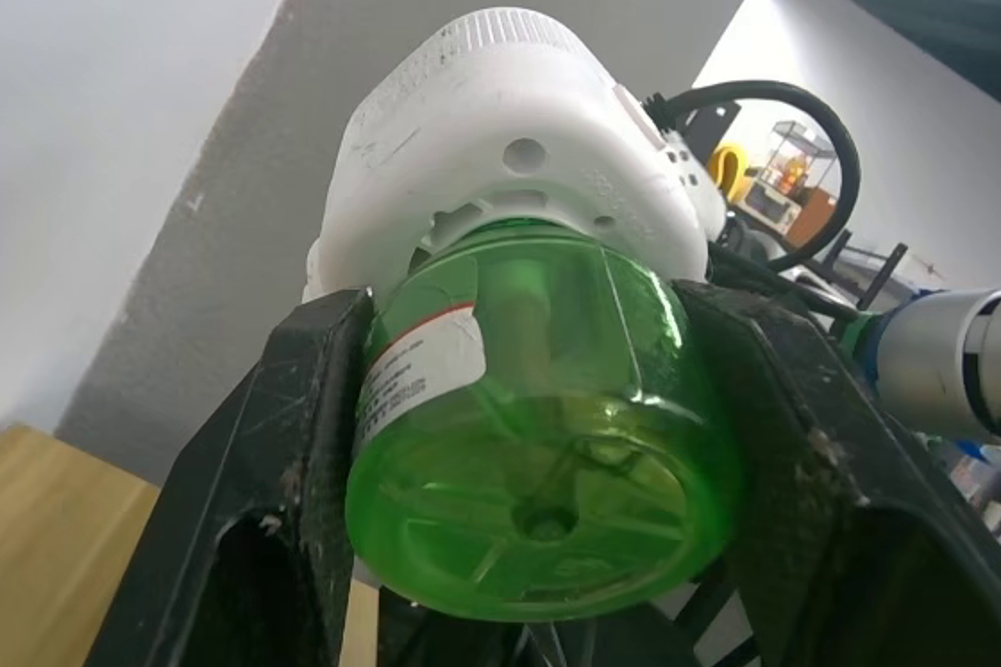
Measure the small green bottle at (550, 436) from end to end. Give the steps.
Real size ≈ 4.6 cm
Opposite edges: (528, 620), (575, 234)
Apparent size = √((575 − 528)² + (620 − 234)²) = 389 px
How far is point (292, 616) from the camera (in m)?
0.063
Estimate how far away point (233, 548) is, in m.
0.058
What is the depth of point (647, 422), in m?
0.067
